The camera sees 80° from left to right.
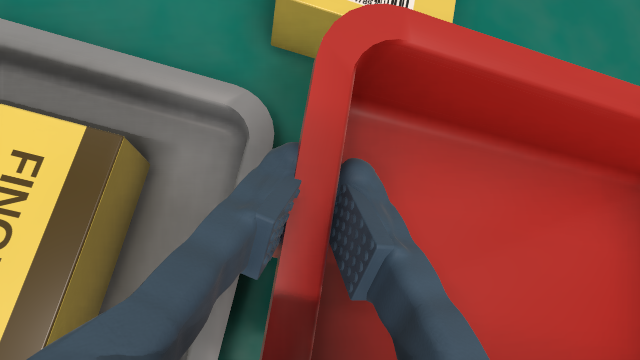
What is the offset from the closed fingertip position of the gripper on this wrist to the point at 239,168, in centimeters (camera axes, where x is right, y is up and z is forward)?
(-4.1, 0.8, 6.6)

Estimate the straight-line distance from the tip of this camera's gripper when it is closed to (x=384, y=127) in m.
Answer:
0.065

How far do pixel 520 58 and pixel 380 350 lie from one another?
13.1 cm

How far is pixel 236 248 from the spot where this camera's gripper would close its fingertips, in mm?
53

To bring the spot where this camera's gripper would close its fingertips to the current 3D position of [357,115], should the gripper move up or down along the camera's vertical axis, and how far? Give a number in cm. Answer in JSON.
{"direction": "up", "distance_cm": 3.2}

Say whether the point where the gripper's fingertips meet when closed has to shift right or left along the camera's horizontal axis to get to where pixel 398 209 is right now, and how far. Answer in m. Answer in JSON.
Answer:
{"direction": "right", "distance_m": 0.038}

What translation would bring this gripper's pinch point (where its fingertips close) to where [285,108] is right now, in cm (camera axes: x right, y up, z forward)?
(-2.1, 4.7, 10.8)

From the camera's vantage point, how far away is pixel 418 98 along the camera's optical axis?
0.556ft

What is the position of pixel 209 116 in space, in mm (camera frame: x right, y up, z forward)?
(-64, 37, 222)

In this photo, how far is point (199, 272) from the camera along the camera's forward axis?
76mm

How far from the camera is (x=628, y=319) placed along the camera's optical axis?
0.203 meters

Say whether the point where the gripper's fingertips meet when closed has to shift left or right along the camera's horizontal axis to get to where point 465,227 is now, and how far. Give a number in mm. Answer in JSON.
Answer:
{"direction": "right", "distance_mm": 72}

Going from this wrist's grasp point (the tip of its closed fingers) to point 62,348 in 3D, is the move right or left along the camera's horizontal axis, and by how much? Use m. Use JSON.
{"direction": "left", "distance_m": 0.037}

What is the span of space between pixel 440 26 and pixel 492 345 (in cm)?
14.4

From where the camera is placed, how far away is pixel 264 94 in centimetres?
24.3

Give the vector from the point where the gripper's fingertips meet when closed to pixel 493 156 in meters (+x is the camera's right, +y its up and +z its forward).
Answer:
(0.091, 0.014, 0.063)

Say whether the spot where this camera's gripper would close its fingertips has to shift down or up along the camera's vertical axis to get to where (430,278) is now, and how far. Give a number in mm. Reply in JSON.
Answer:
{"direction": "down", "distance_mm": 23}

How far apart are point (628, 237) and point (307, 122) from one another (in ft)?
0.671

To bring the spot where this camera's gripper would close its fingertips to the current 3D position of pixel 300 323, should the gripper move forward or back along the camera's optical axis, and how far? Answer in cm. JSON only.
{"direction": "back", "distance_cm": 2.9}

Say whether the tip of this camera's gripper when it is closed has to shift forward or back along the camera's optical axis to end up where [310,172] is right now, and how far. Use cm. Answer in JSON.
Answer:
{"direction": "back", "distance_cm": 2.0}
